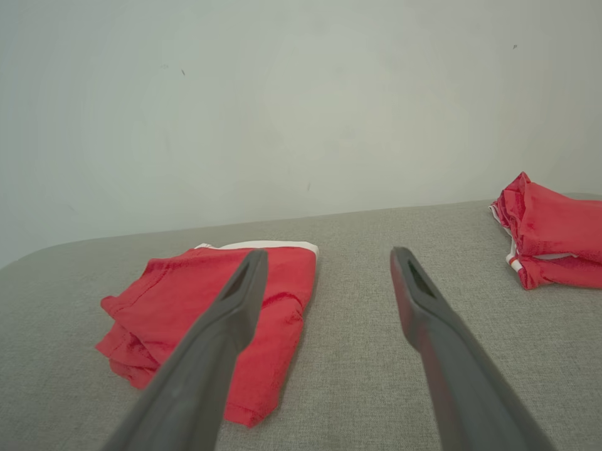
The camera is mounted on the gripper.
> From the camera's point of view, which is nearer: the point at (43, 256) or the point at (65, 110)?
the point at (43, 256)
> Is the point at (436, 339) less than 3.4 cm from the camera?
no
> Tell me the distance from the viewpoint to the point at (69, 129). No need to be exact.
72 cm
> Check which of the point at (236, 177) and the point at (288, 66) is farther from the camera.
the point at (236, 177)
